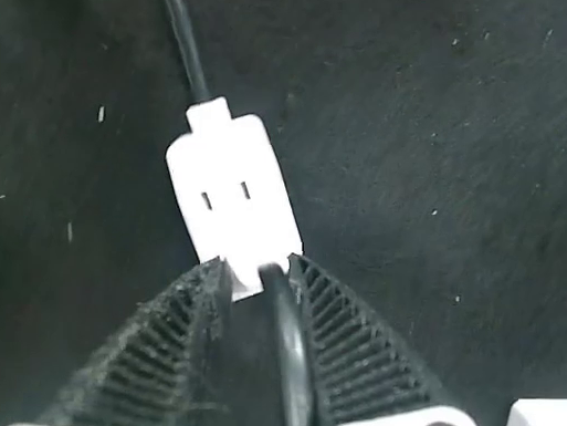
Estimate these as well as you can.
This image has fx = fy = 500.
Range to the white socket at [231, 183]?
13.1 centimetres
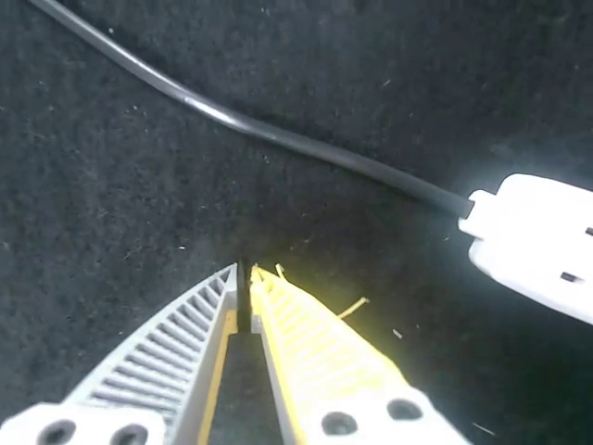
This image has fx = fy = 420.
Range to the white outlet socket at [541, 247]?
9.9 centimetres
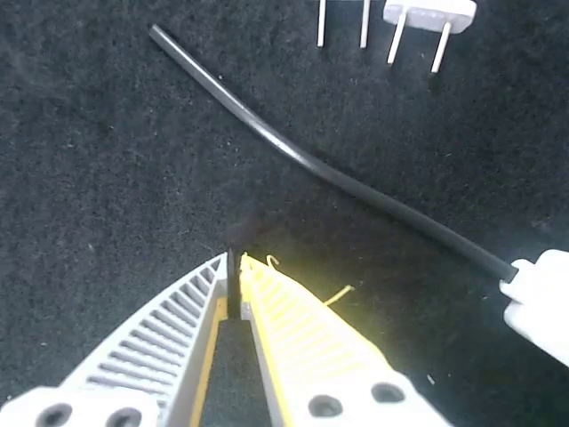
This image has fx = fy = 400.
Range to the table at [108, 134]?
12.7 centimetres
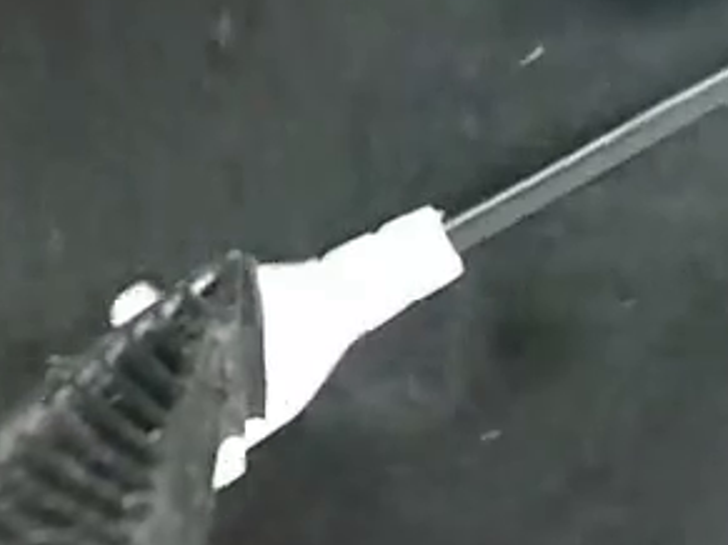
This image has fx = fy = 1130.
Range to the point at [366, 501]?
15.8 centimetres
